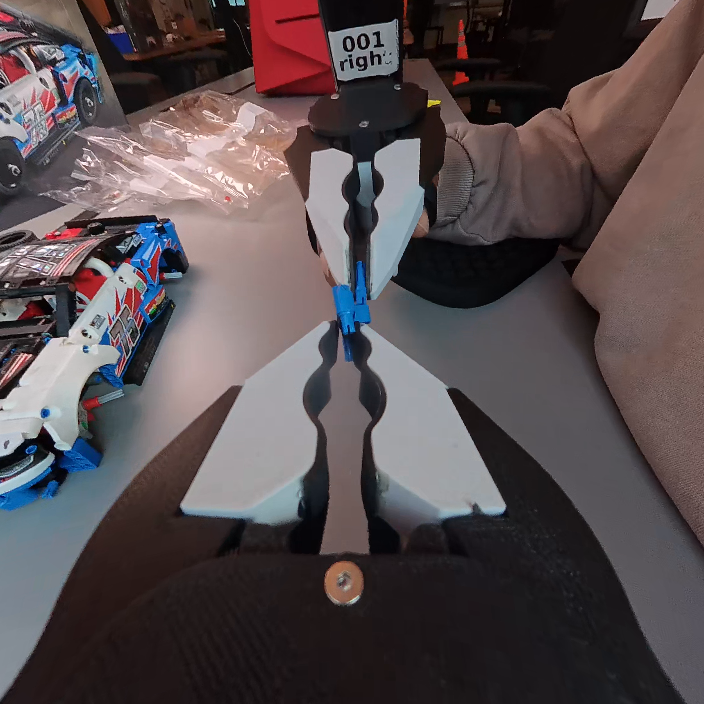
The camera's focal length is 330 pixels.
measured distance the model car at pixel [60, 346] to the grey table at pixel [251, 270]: 18.3 centimeters
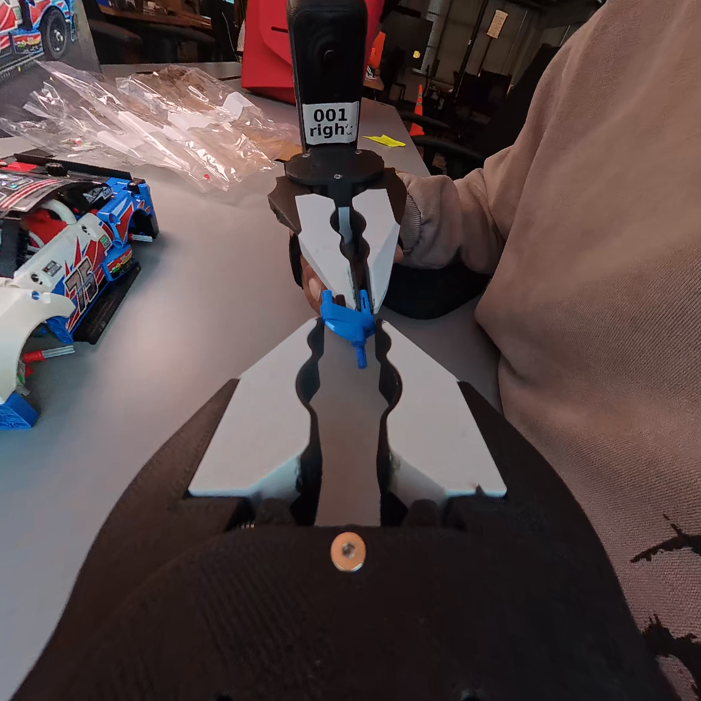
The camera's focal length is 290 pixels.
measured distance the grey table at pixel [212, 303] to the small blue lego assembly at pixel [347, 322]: 17.3 centimeters
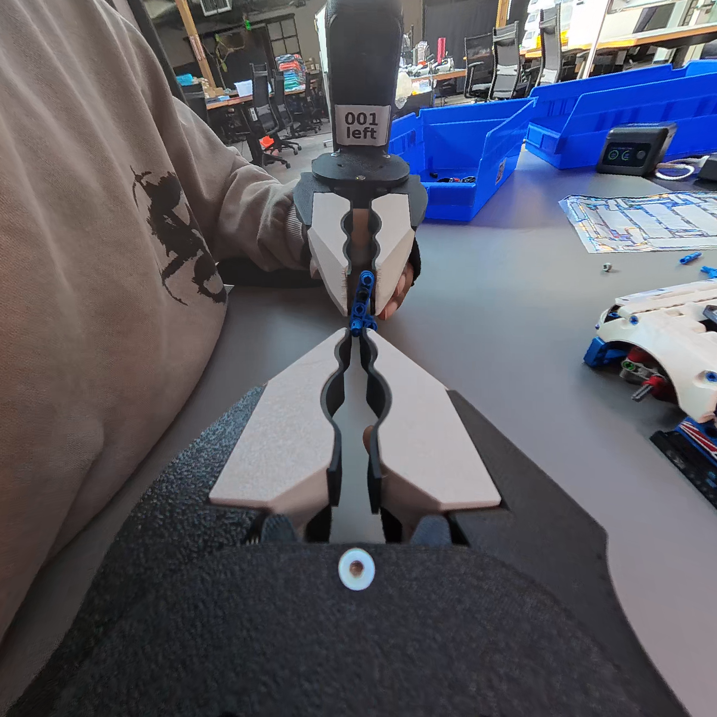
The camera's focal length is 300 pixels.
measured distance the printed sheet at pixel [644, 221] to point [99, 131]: 54.0 centimeters
